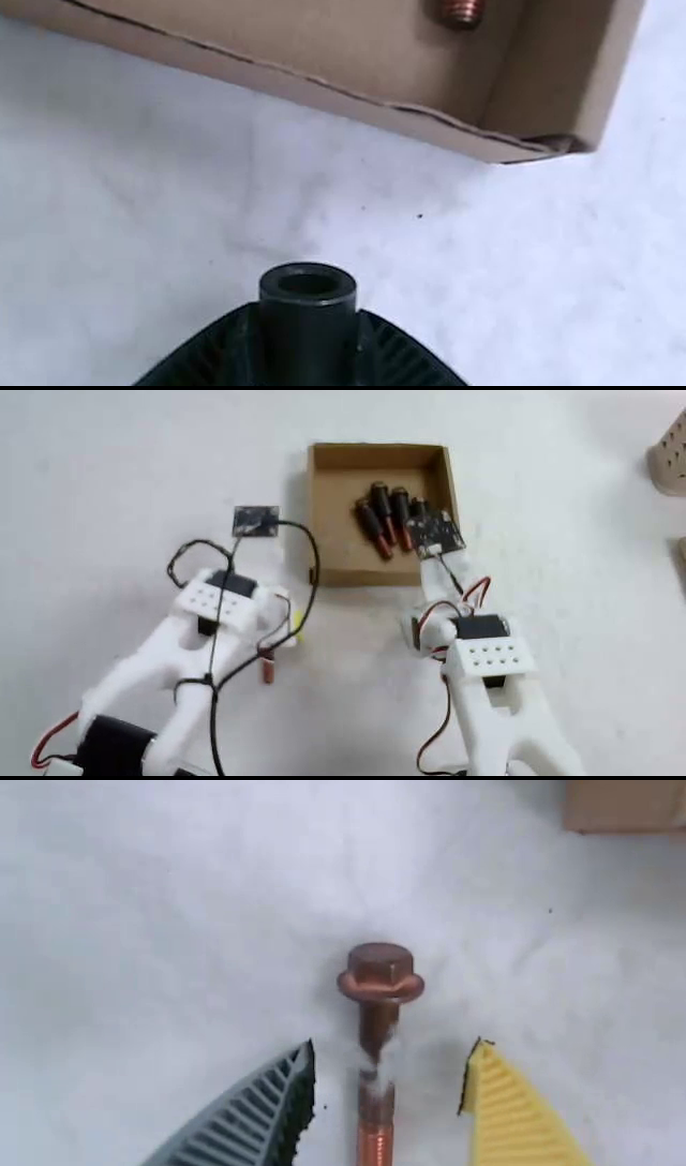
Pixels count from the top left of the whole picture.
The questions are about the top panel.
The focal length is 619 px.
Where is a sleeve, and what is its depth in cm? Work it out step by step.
Location: (308, 377)
Endpoints: (260, 362), (357, 362)
Apparent size = 357 - 260 = 97 px
Physical size ≈ 2.0 cm
Depth = focal length × physical size / apparent size = 619 × 2.0 / 97 = 12.8 cm
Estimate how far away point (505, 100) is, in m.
0.15
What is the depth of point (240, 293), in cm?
15.3
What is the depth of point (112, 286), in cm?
15.0
